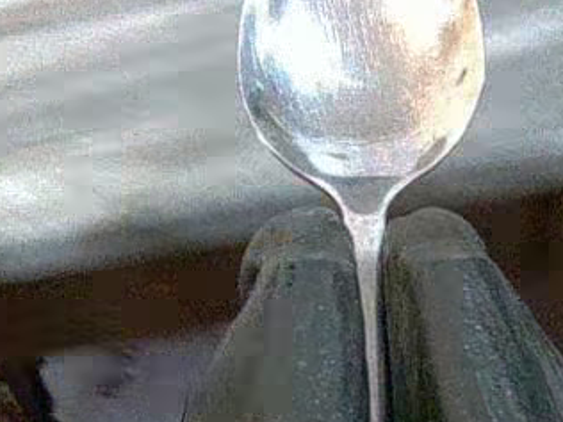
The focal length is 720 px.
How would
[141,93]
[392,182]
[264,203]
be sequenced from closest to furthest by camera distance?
[392,182] → [264,203] → [141,93]

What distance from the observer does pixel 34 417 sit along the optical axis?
907mm

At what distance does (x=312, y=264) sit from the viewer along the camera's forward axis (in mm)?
79

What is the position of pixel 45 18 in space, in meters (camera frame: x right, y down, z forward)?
(-0.107, -0.088, 0.329)

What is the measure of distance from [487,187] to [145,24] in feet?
0.542

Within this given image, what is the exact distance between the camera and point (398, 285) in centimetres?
7.9

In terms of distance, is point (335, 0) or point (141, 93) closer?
point (335, 0)

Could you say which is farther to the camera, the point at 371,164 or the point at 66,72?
the point at 66,72

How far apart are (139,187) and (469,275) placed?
0.159 meters

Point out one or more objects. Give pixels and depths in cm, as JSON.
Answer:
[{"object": "spoon", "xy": [360, 18], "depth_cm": 11.6}]

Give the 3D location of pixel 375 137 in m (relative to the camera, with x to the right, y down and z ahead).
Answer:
(0.015, -0.012, 0.114)

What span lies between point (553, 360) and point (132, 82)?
0.745 ft

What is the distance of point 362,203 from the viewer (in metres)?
0.110

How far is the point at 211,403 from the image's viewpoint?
6.6 centimetres

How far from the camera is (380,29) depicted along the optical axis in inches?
4.56

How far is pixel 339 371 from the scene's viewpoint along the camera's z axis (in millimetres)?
64

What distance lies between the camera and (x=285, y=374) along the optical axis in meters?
0.063

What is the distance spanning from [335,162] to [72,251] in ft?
0.435
